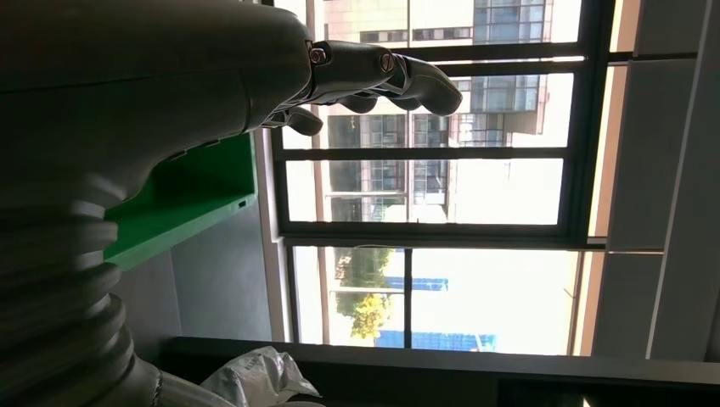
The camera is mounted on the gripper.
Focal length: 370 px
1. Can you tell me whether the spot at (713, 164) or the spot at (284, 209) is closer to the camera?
the spot at (713, 164)
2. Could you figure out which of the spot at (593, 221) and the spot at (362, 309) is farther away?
the spot at (362, 309)
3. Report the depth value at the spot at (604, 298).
8.4 ft
